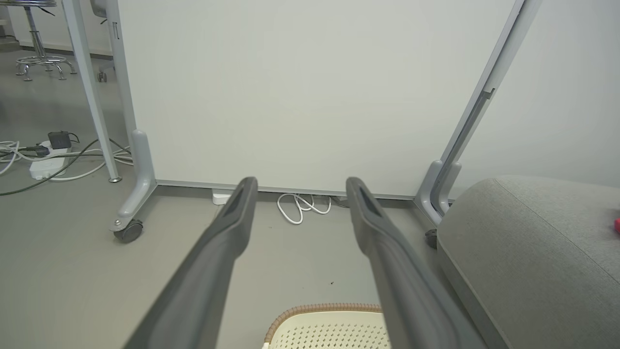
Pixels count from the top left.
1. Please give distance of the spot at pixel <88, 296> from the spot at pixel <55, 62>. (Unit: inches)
92.7
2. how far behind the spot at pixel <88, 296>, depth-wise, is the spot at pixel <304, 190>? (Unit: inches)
13.4
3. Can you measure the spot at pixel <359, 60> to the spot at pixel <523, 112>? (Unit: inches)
23.6
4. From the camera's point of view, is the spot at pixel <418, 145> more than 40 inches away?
No.
